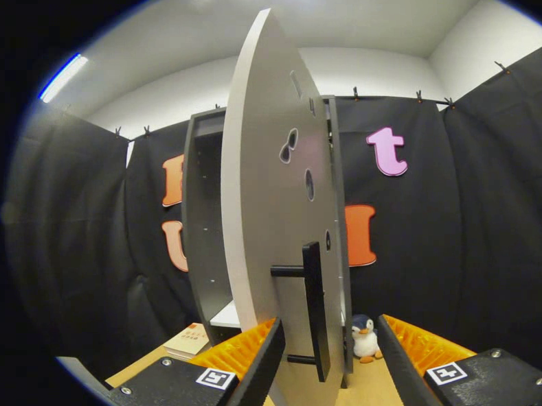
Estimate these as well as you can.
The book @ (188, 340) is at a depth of 639 mm.
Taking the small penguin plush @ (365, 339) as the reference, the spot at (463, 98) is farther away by 91 mm.
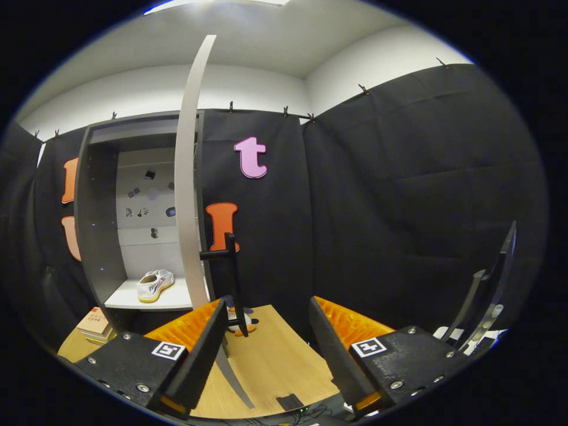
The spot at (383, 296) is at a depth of 693 mm.
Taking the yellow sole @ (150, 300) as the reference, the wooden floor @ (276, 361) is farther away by 69 mm.
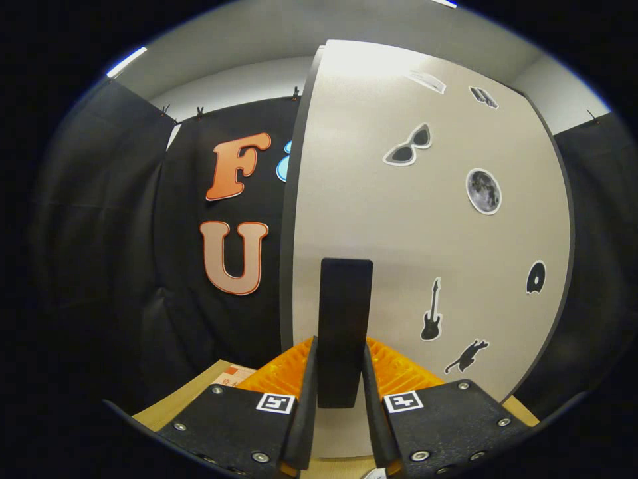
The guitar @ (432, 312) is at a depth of 160 mm.
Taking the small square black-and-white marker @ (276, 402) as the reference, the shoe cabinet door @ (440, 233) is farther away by 100 mm.
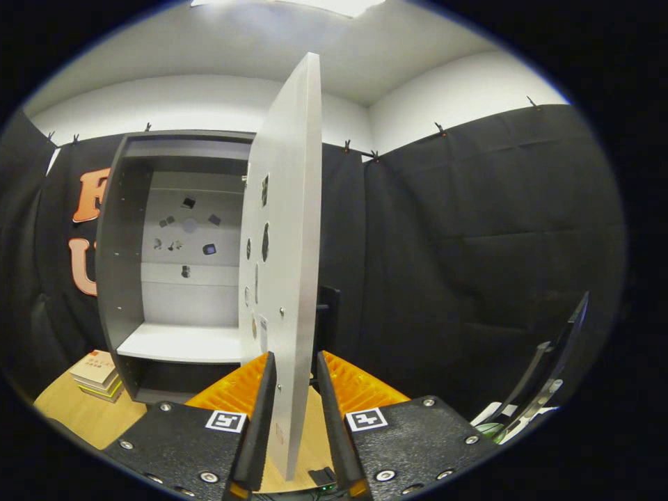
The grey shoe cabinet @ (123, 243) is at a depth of 392 mm.
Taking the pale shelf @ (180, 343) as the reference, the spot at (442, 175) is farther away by 365 mm.
